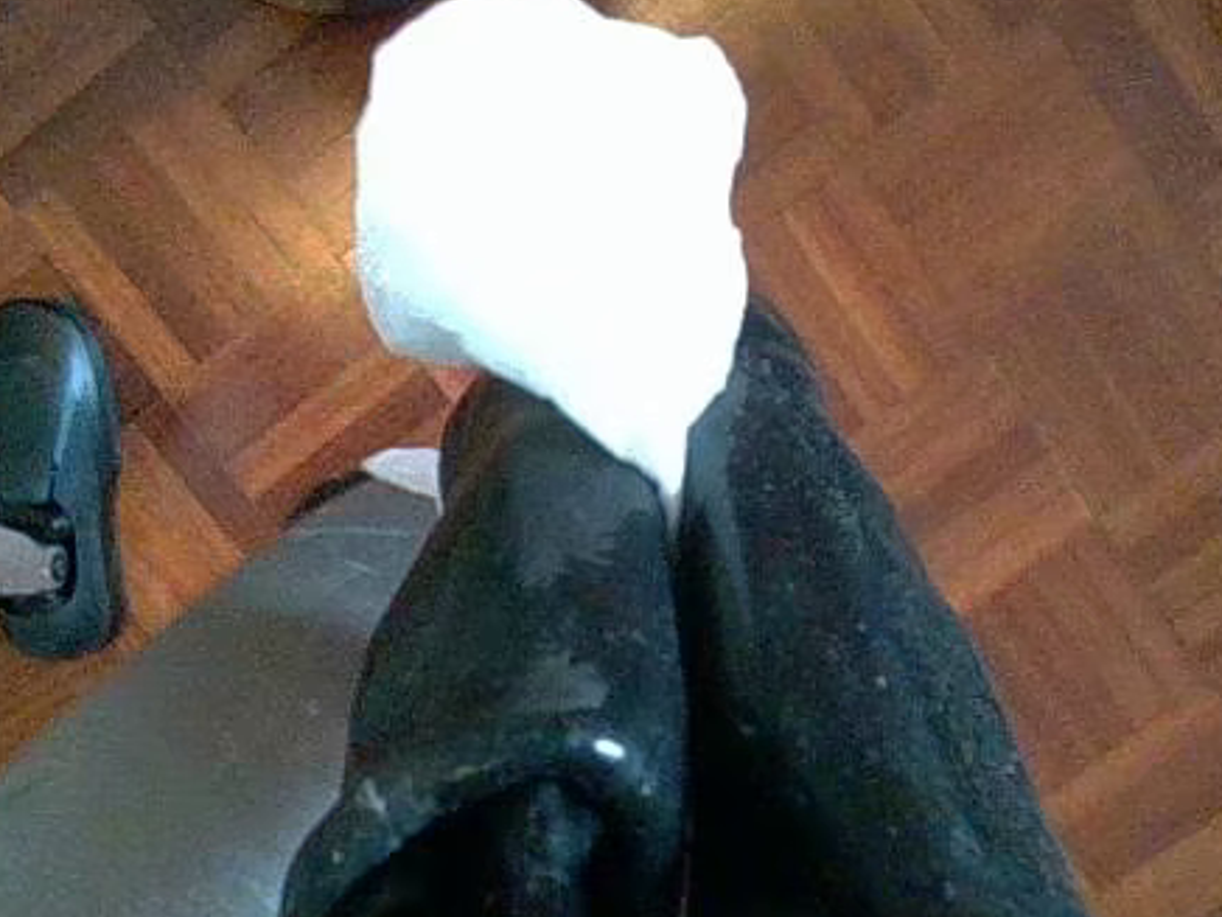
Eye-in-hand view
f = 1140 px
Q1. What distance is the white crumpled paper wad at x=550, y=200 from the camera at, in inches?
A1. 2.6 in.

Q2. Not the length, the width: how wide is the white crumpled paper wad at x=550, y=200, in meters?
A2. 0.026 m.

